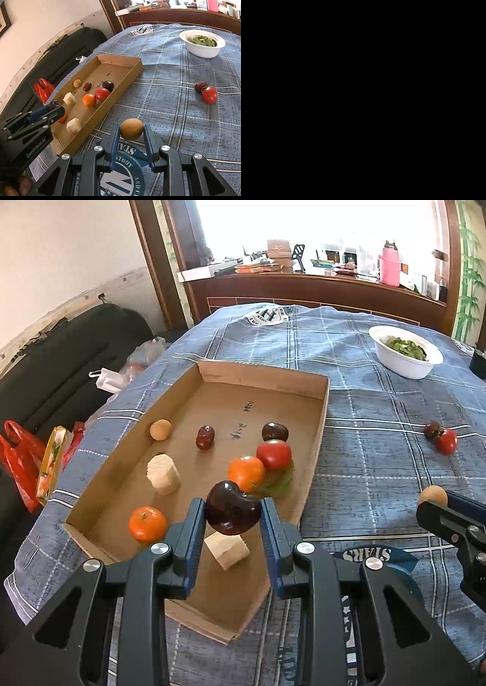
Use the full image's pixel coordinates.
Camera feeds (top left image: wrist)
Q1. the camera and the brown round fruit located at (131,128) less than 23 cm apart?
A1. yes

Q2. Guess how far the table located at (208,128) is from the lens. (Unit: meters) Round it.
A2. 0.14 m

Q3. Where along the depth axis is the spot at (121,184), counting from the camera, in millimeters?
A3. 136 mm

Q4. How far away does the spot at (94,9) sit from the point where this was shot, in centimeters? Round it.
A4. 118 cm

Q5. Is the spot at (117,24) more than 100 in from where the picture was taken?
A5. no

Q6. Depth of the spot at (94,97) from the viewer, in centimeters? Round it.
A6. 26 cm

